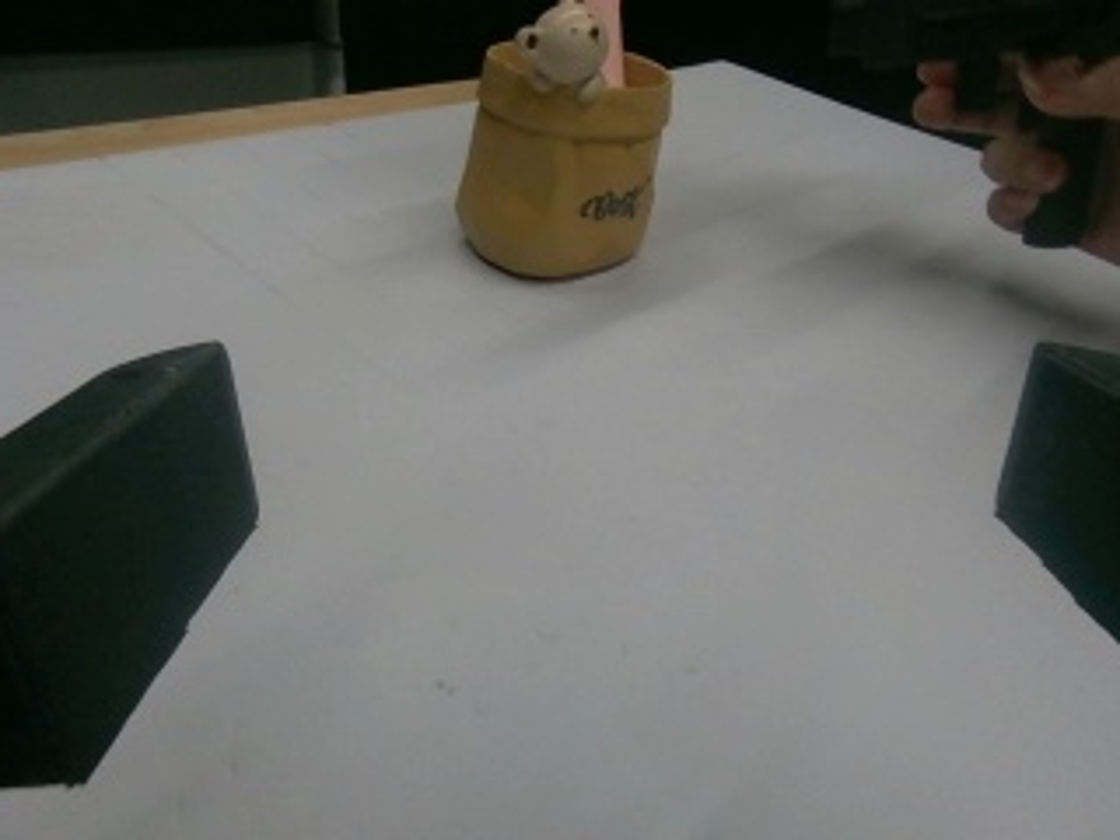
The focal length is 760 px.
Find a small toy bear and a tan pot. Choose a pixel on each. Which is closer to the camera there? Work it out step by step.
Small toy bear: pixel (565, 43), depth ≈ 25.6 cm
Tan pot: pixel (554, 201), depth ≈ 29.3 cm
Compare the depths: 25.6 < 29.3
Closer to the camera: small toy bear
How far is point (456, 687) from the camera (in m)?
0.17
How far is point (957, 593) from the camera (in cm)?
20.9
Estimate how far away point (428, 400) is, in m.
0.24
